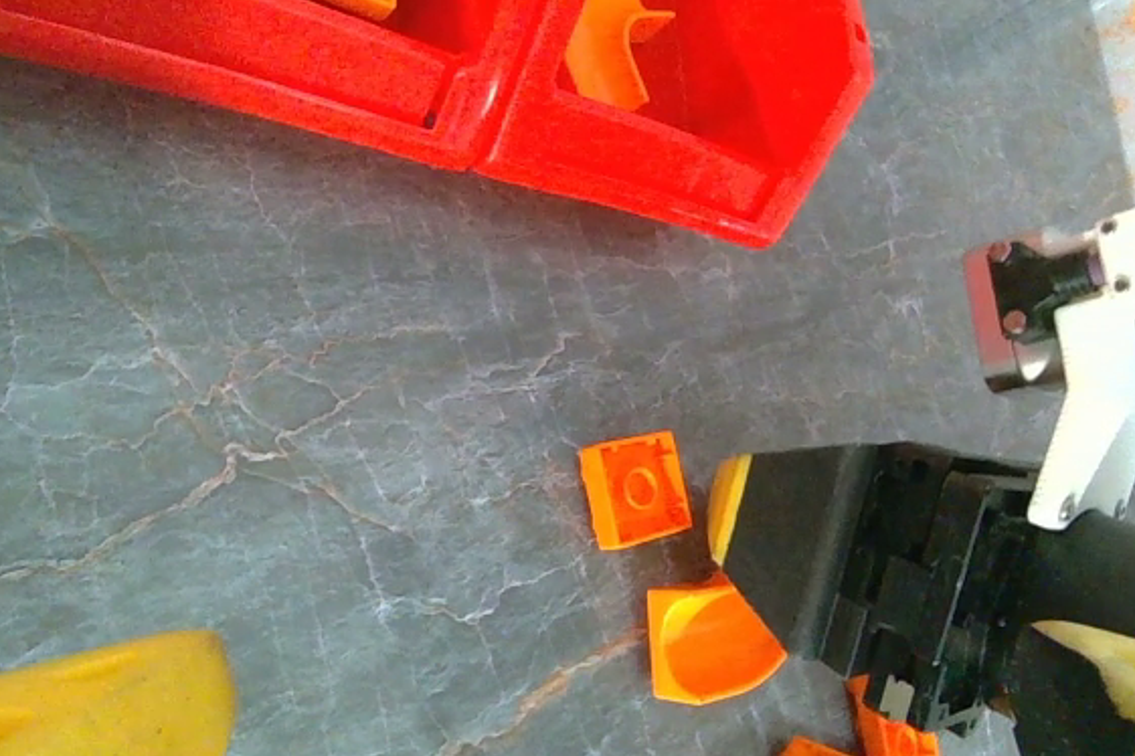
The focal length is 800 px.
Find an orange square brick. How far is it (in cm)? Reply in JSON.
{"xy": [630, 474], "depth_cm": 24.7}
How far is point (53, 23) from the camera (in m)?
0.157
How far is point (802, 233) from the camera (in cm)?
35.1
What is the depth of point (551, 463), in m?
0.245
